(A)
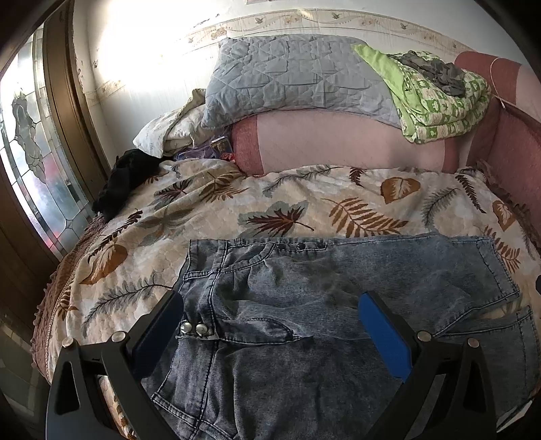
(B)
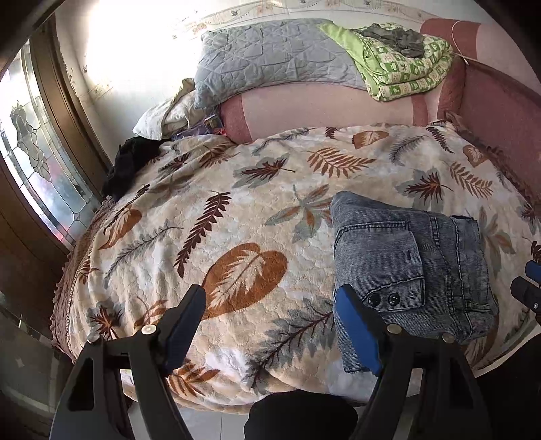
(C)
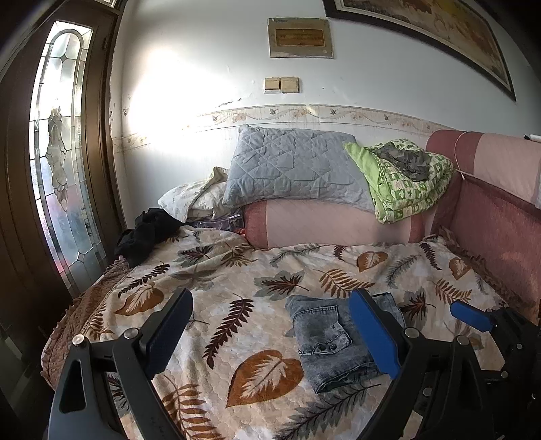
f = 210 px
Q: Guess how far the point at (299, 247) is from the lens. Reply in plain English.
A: Approximately 0.781 m.
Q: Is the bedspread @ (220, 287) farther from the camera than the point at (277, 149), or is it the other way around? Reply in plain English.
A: The point at (277, 149) is farther.
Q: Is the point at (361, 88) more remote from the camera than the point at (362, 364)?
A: Yes.
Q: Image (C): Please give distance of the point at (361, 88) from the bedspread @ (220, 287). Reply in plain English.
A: That's roughly 1.099 m.
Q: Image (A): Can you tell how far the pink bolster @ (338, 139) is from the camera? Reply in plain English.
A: Depth: 0.528 m.
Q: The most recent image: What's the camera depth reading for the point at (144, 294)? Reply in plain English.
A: I'd say 0.472 m.
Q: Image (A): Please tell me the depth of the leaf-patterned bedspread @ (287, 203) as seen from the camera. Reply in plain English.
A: Roughly 0.454 m from the viewpoint.
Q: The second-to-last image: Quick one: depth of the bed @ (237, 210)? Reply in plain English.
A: Depth: 0.405 m.
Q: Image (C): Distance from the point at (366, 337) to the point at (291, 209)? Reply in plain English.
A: About 0.718 m, straight-line.
